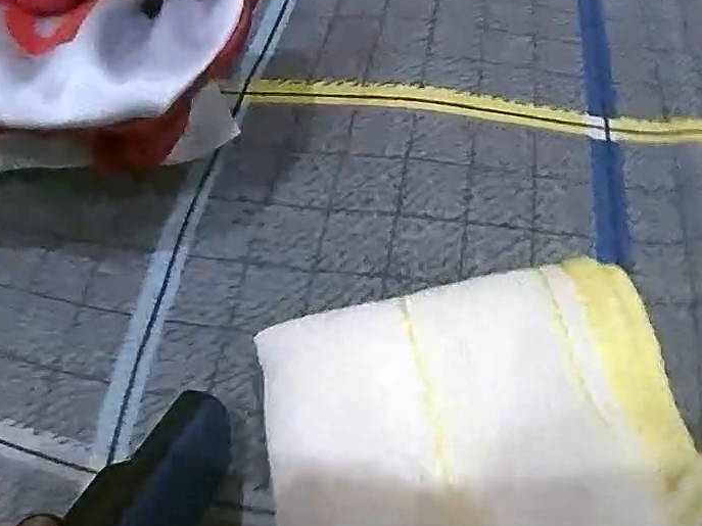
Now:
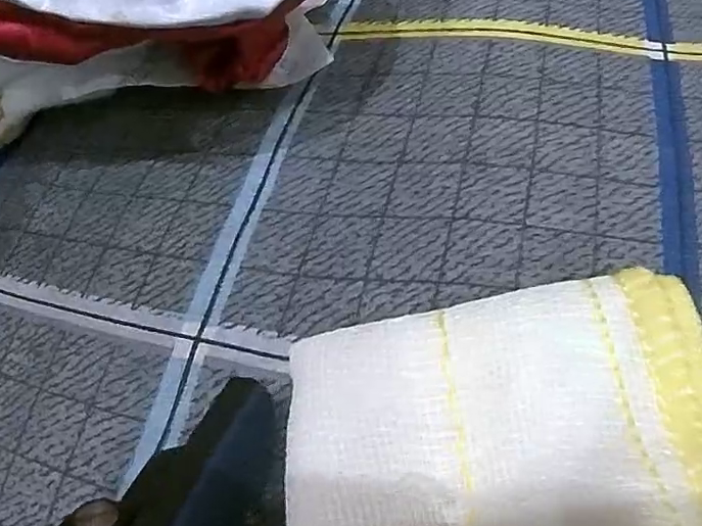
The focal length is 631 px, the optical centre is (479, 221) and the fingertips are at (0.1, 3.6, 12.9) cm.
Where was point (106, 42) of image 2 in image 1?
out of view
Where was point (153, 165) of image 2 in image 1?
[47, 255]
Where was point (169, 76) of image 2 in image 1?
[58, 156]
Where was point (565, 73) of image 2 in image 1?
[497, 157]
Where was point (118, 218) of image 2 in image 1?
[13, 319]
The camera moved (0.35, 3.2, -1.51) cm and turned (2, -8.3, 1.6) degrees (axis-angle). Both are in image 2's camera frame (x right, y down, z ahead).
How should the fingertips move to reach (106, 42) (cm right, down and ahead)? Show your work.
Match in image 1: out of view, so can't triangulate
Depth by eye: about 13.2 cm
Right of the camera: about -9.2 cm
Down from the camera: about -4.4 cm
From the fingertips = (right, down, depth) - fingertips = (-9.2, -4.4, 13.2) - (0.1, 3.6, 12.9) = (-9.3, -8.0, 0.3) cm
Is that point where the fingertips would close? no
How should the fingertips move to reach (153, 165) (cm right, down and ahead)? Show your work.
Match in image 1: (47, 255)
Lens distortion: too large to triangulate
Depth by eye: about 16.1 cm
Right of the camera: about -9.2 cm
Down from the camera: about -1.6 cm
From the fingertips = (right, down, depth) - fingertips = (-9.2, -1.6, 16.1) - (0.1, 3.6, 12.9) = (-9.3, -5.2, 3.2) cm
Is that point where the fingertips would close? no
